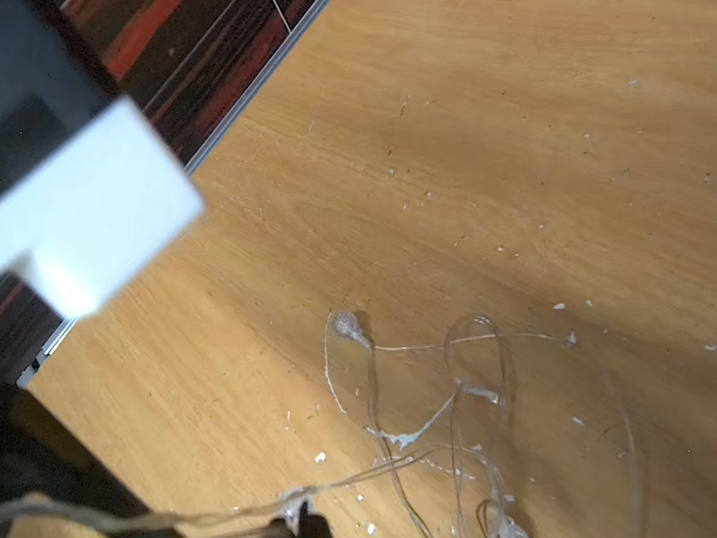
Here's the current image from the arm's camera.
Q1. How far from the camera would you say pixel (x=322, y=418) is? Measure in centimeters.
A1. It's 28.7cm away.

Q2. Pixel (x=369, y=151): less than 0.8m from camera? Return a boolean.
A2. true

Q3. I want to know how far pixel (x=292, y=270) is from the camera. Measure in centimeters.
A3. I'd estimate 35.0cm.

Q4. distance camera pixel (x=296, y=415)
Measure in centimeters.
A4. Pixel (x=296, y=415) sits about 29.4cm away.

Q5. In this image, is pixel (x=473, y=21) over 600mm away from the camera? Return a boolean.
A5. false

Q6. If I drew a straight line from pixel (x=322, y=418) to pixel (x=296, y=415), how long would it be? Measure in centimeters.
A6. My estimate is 1.8cm.

